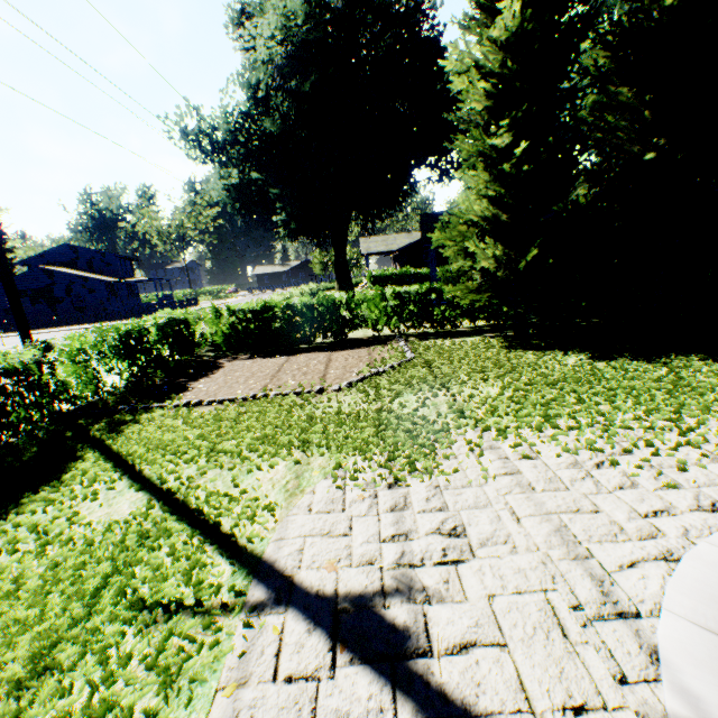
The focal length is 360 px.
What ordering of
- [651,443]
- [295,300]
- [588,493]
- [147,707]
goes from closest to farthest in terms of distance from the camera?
[147,707]
[588,493]
[651,443]
[295,300]

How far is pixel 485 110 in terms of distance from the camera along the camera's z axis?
374 inches

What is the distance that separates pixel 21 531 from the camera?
427 cm

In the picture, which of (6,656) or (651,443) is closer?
(6,656)

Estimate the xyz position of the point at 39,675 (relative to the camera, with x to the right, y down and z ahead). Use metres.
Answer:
(-2.27, 2.26, 2.56)

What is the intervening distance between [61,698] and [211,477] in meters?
2.67

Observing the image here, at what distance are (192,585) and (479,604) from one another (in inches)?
96.0

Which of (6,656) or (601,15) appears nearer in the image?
(6,656)

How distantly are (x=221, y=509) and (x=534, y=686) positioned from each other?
341cm

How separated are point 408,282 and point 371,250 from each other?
6.76 meters

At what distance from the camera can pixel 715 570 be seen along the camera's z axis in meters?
2.77

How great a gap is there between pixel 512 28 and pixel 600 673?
12.3 m

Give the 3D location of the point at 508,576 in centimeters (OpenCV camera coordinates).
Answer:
(124, 179, 296)

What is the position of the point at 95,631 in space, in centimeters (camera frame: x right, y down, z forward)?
(-209, 216, 285)

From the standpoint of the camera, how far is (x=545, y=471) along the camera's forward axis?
4.30 meters

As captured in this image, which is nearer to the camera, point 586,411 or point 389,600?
point 389,600

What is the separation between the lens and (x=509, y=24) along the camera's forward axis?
8.71m

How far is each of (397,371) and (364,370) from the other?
0.88 meters

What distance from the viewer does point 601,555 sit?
120 inches

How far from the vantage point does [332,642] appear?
8.48 feet

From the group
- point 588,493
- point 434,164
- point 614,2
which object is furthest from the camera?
point 434,164

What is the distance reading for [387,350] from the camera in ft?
36.8

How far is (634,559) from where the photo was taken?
2.99m
